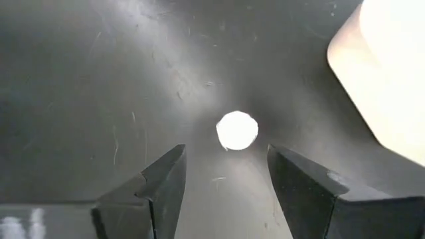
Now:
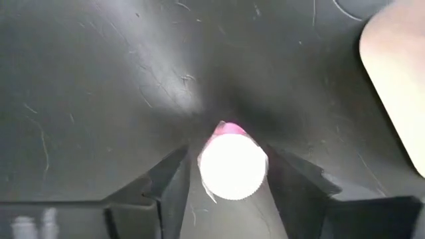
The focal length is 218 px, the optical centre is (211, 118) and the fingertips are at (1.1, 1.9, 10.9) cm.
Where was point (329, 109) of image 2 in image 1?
[311, 101]
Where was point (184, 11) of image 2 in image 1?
[205, 39]
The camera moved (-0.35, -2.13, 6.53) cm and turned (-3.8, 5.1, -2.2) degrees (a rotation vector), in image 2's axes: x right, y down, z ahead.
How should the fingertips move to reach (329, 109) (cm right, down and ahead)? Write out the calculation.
Match in image 1: (311, 101)
Lens distortion: small
Without the rotation = (311, 101) rotated by (3.8, -5.1, 2.2) degrees = (290, 91)
Disparity in x = 290 - 329 = -39 px
Pixels from centre = 290 - 211 = 79 px
Depth = (focal length * move right - pixels from centre * move ahead) / disparity = (218 * (-0.35) - 79 * 6.53) / (-39) = (-76.3 - 515.87) / (-39) = -592.17 / (-39) = 15.2 cm
Right of the camera = (x - centre x) * depth / focal length = (329 - 211) * 15.2 / 218 = 8.2 cm
Down from the camera = (y - centre y) * depth / focal length = (109 - 118) * 15.2 / 218 = -0.6 cm
Offset = (right, down, depth) - fingertips = (8.2, -0.6, 15.2) - (1.1, 1.9, 10.9) = (7.1, -2.5, 4.3) cm
Would the fingertips close on that exact spot? no
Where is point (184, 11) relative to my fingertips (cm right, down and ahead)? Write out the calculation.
Match in image 1: (205, 39)
Lens distortion: small, but the point shifts too little to triangulate reliably
Depth ≈ 14.6 cm
Right of the camera = (x - centre x) * depth / focal length = (184 - 211) * 14.6 / 218 = -1.8 cm
Down from the camera = (y - centre y) * depth / focal length = (11 - 118) * 14.6 / 218 = -7.2 cm
Offset = (right, down, depth) - fingertips = (-1.8, -7.2, 14.6) - (1.1, 1.9, 10.9) = (-2.9, -9.1, 3.7) cm
Would the fingertips close on that exact spot? no
